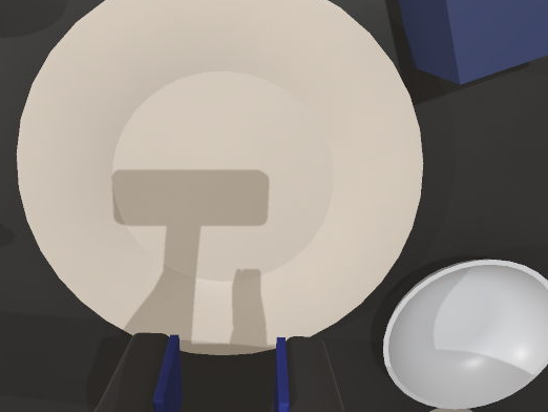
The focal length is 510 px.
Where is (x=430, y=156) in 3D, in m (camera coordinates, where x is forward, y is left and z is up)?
(0.276, -0.084, 0.027)

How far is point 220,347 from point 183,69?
0.518 ft

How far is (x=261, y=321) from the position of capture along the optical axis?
294mm

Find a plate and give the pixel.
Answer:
[219, 161]

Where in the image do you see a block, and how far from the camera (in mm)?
(491, 18), 194 mm

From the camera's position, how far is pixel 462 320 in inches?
12.28

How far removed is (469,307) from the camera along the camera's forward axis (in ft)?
1.013

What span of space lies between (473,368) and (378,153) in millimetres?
159

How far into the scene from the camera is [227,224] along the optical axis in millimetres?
278

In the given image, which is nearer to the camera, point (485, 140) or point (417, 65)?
point (417, 65)

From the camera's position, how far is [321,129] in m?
0.262

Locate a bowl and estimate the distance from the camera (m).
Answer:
(472, 333), 0.316 m

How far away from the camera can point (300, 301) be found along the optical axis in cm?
29.1

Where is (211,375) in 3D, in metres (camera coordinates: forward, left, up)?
(0.321, 0.040, -0.109)

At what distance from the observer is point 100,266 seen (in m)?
0.274

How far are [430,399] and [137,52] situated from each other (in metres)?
0.257

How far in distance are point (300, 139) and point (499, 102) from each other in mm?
104

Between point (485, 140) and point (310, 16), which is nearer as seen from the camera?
point (310, 16)

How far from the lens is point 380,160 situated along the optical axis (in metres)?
0.262
